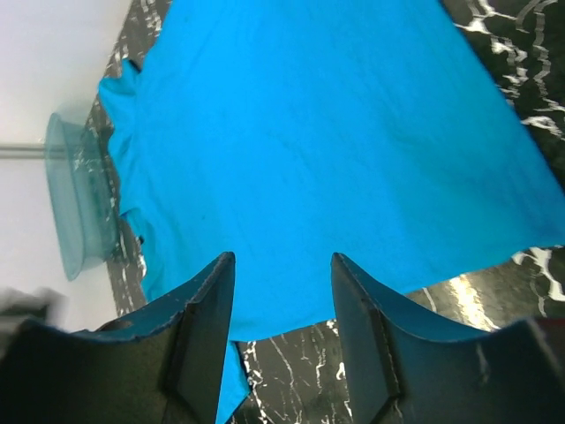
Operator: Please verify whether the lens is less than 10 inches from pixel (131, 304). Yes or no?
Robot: no
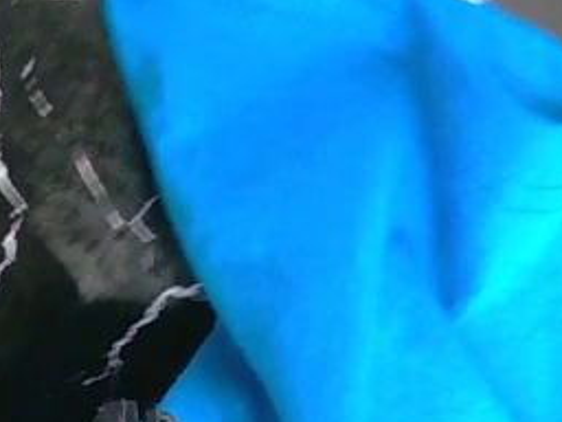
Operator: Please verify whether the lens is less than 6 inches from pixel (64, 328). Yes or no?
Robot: no
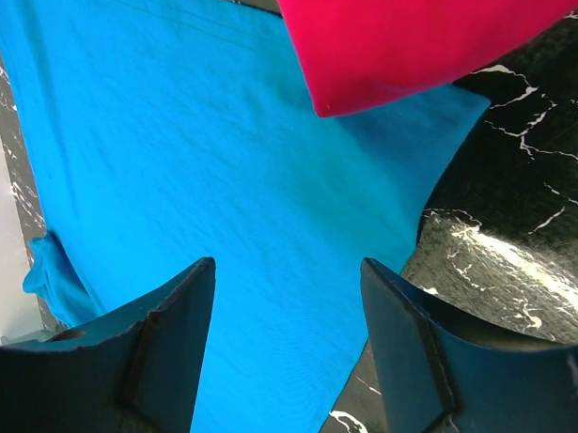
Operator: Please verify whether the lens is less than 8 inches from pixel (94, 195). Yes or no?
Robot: no
